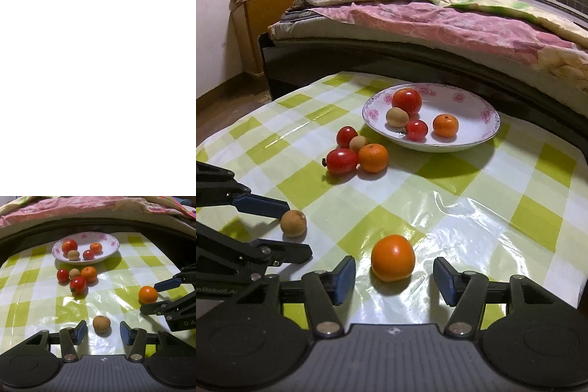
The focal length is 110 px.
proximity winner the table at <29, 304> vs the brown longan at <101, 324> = The brown longan.
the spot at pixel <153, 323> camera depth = 16.5 cm.
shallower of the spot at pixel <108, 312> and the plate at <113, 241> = The spot at pixel <108, 312>.
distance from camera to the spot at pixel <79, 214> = 29.6 cm.
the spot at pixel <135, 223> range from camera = 34.8 cm.
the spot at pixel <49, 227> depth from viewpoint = 31.9 cm.
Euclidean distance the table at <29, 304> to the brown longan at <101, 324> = 15.0 cm.
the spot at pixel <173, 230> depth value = 37.0 cm.
